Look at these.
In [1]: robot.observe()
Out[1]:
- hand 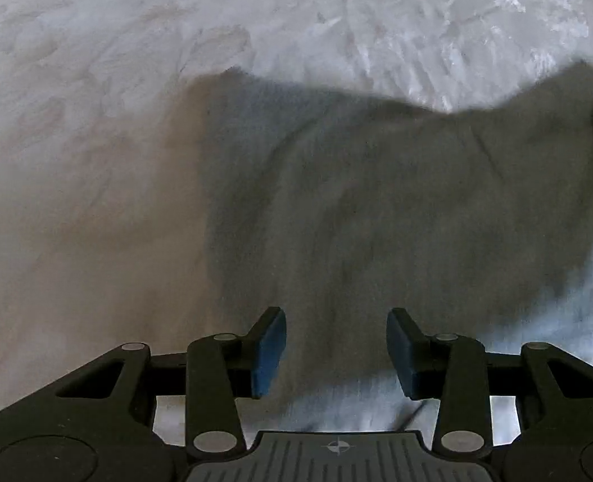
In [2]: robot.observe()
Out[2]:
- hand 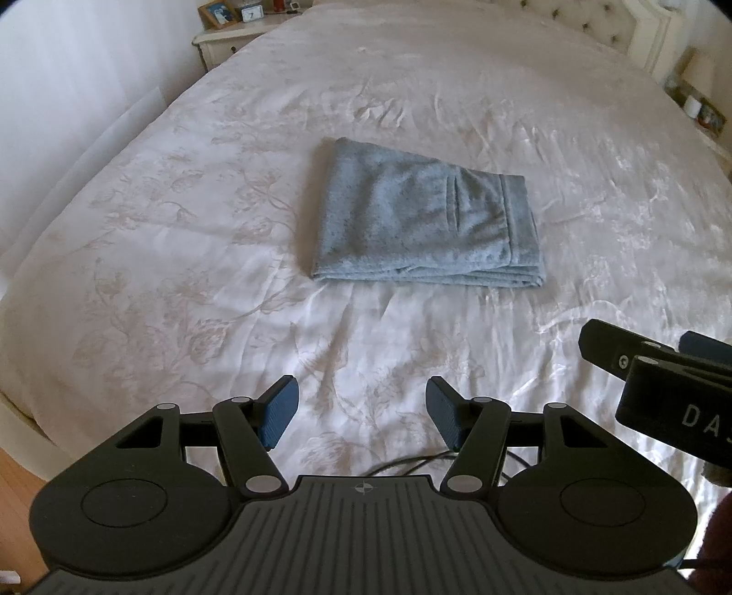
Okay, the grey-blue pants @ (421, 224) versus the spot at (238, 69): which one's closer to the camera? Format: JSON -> {"answer": "grey-blue pants @ (421, 224)"}
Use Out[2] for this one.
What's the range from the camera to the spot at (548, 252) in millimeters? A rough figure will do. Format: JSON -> {"answer_mm": 427}
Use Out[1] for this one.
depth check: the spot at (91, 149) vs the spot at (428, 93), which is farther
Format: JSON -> {"answer": "spot at (428, 93)"}
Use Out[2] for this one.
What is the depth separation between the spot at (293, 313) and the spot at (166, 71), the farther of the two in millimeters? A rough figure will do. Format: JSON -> {"answer_mm": 746}
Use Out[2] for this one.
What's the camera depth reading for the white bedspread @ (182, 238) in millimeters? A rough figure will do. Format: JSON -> {"answer_mm": 433}
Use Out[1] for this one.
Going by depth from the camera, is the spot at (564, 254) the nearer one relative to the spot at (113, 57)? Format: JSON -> {"answer": true}
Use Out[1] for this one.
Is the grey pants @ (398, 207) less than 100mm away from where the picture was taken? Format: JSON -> {"answer": false}
